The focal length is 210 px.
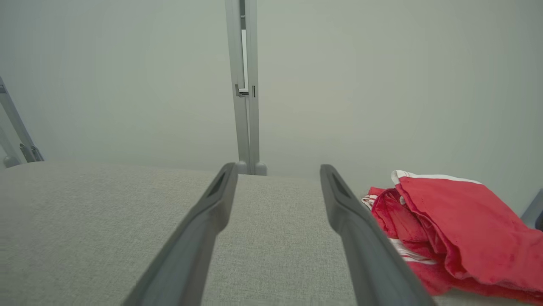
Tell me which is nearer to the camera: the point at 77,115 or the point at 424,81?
the point at 424,81

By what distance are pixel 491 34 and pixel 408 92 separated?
0.222 meters

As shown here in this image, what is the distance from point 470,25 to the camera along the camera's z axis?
0.484m

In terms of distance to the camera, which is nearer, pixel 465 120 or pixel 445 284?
pixel 445 284

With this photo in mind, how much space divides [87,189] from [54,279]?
7.80 inches

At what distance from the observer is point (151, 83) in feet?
2.220

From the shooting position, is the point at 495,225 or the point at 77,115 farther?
the point at 77,115

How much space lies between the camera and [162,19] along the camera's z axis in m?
0.586

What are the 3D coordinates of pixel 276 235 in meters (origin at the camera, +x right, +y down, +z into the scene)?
(0.008, 0.113, 0.285)

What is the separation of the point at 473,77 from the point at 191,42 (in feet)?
2.550

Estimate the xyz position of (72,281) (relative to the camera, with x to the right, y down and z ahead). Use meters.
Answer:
(-0.222, 0.144, 0.222)

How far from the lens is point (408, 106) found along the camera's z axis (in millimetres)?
589

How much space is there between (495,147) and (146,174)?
0.950 m

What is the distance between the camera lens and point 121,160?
33.00 inches

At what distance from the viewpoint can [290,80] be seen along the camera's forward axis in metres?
0.606

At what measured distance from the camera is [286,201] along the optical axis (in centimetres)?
35.8

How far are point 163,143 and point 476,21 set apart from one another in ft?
3.228

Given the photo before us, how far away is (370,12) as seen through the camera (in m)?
0.506

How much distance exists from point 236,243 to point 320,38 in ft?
1.741

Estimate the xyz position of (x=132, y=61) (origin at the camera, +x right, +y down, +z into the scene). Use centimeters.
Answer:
(-44.0, -28.9, 65.4)

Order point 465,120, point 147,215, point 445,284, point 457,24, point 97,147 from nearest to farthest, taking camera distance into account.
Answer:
point 445,284
point 147,215
point 457,24
point 465,120
point 97,147

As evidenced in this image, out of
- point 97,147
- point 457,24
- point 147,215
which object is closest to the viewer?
point 147,215

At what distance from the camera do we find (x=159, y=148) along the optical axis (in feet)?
2.570
